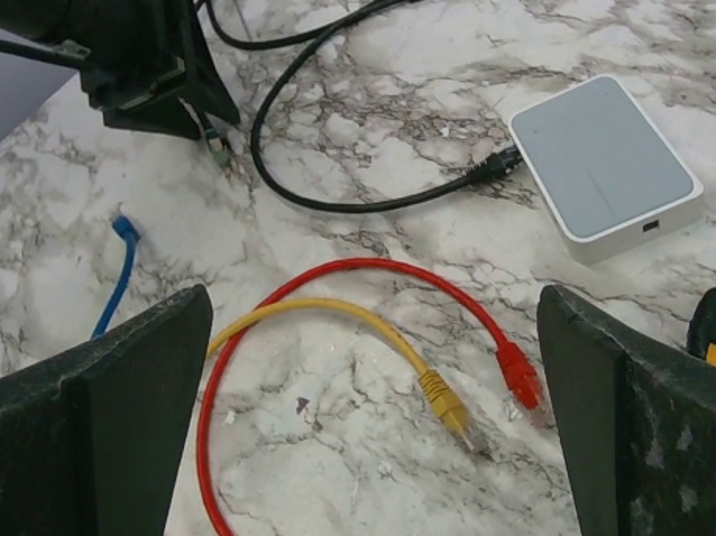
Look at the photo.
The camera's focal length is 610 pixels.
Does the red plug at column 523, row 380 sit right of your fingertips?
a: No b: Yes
b: Yes
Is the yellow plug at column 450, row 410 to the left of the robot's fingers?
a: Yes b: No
b: No
